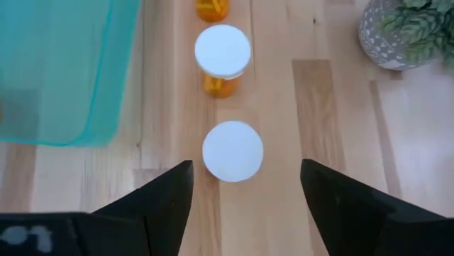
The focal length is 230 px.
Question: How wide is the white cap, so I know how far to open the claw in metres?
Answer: 0.045 m

